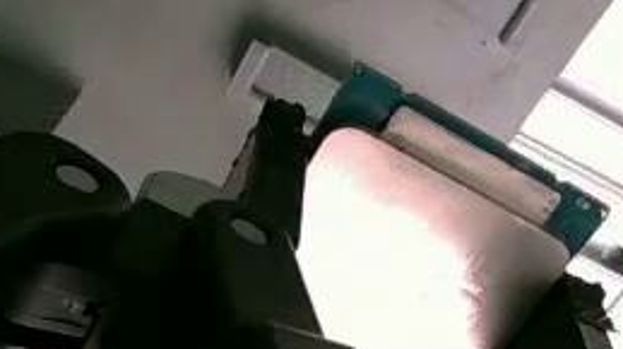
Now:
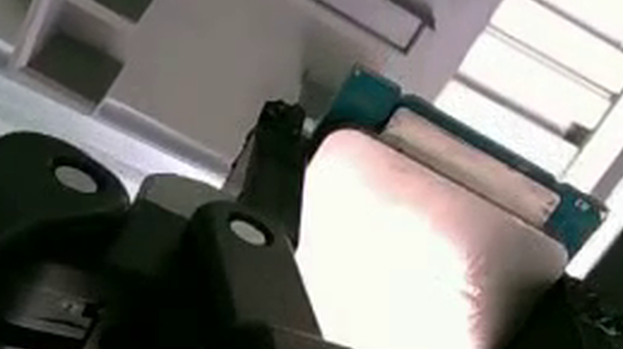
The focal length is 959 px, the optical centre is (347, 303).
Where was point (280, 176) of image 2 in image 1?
on the gripper
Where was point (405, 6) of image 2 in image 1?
hidden
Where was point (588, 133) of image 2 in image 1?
out of view
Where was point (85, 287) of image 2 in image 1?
on the gripper
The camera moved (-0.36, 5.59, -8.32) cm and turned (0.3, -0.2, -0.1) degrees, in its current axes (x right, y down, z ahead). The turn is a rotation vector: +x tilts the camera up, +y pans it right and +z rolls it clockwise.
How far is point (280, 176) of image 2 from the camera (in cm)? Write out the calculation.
In image 1: it moves with the camera, so can't triangulate
Depth ≈ 12.9 cm
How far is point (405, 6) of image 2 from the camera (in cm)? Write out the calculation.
In image 1: hidden, so can't triangulate
Depth ≈ 33.9 cm
